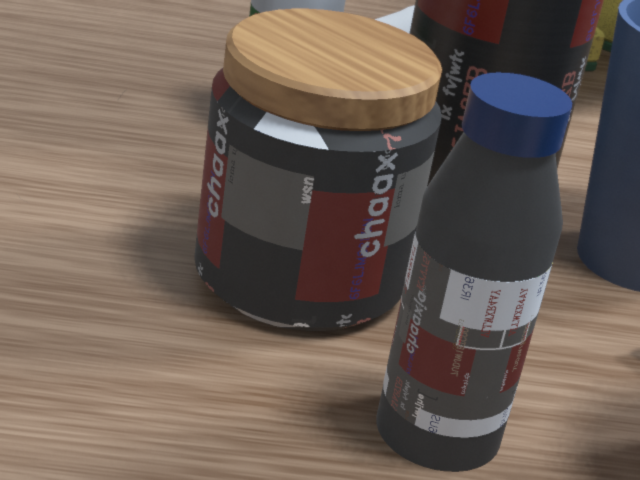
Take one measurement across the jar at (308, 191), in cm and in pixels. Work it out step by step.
Actual size ≈ 12.3 cm
Endpoints: (281, 326), (344, 13)
Size in pixels = √((344 - 281)² + (326 - 13)²) = 319 px
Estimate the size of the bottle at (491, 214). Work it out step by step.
Actual size ≈ 13.2 cm
Endpoints: (428, 467), (526, 76)
Size in pixels = √((526 - 428)² + (467 - 76)²) = 403 px
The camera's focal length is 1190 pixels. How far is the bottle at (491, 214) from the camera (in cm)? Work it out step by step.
Depth = focal length · actual size / size in pixels = 1190 · 13.2 / 403 = 39.0 cm
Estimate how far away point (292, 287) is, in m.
0.434
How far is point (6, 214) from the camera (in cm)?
49.2
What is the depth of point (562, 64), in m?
0.513
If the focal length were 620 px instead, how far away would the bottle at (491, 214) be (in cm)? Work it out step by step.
Depth = focal length · actual size / size in pixels = 620 · 13.2 / 403 = 20.3 cm
